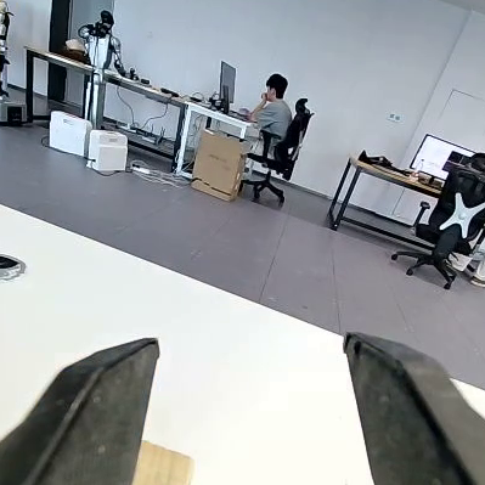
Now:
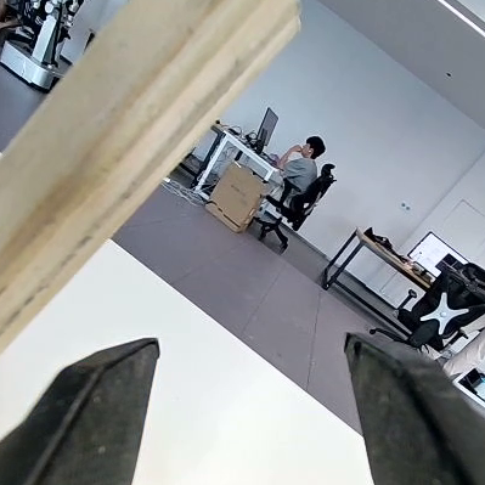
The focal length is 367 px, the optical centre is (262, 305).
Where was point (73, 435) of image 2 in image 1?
on the gripper
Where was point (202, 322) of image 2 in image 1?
[183, 288]
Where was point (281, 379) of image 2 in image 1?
[276, 320]
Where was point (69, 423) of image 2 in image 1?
on the gripper
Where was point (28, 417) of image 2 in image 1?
on the gripper
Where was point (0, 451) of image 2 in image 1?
on the gripper
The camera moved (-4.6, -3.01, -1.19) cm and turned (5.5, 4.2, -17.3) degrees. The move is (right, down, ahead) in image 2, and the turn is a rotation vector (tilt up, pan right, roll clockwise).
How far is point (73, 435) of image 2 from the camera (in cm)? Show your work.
Match in image 1: it moves with the camera, so can't triangulate
Estimated depth ≈ 6.0 cm
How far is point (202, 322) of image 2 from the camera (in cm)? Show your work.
Match in image 1: (183, 288)
Lens distortion: small
Without the rotation = (183, 288) rotated by (-5.5, -4.2, 17.3) degrees = (159, 296)
Parallax in x = 159 - 202 = -43 px
Pixels from centre = 159 - 262 = -103 px
Depth = (focal length × move right - pixels from centre × move ahead) / parallax = (367 × (-4.6) - (-103) × (-1.19)) / (-43) = (-1688.2 - 122.57) / (-43) = -1810.77 / (-43) = 42.1 cm
